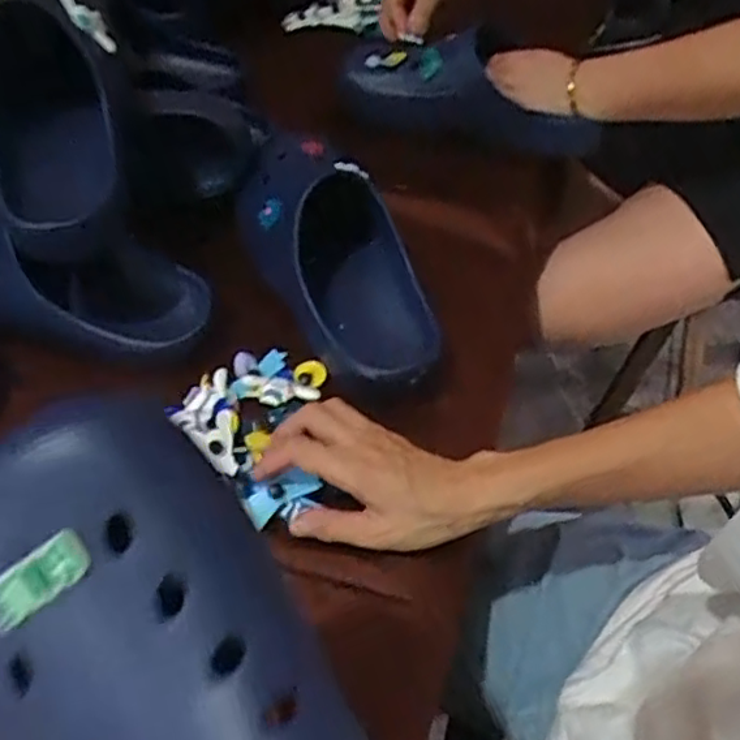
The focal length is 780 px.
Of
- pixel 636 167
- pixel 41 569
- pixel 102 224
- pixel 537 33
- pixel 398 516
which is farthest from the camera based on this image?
pixel 537 33

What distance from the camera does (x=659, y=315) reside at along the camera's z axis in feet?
2.467

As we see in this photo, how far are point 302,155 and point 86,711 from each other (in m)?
0.552

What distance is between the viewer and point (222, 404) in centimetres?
58.1

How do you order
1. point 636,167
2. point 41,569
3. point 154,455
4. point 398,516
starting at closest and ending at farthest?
point 41,569 → point 154,455 → point 398,516 → point 636,167

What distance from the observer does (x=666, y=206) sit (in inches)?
29.09

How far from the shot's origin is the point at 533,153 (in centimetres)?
76.3

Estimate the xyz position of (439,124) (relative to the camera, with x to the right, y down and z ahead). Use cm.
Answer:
(7.0, -24.6, 77.5)

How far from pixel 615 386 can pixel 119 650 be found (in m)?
1.005

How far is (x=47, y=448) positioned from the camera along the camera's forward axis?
0.233 m

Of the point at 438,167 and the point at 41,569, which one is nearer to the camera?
the point at 41,569

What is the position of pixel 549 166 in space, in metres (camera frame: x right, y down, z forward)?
(0.177, -0.201, 0.764)

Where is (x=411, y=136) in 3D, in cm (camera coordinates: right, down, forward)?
(4.0, -22.7, 75.3)

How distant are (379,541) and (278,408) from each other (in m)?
0.141

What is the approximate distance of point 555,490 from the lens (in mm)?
478

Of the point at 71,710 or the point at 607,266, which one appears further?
the point at 607,266

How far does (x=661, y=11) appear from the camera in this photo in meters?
1.267

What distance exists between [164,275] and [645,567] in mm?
427

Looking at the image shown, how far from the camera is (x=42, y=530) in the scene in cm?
22.9

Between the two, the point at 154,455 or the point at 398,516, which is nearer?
the point at 154,455

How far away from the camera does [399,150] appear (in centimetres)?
75.7

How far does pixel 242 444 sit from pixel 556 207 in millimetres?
413

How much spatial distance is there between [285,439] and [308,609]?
0.109m
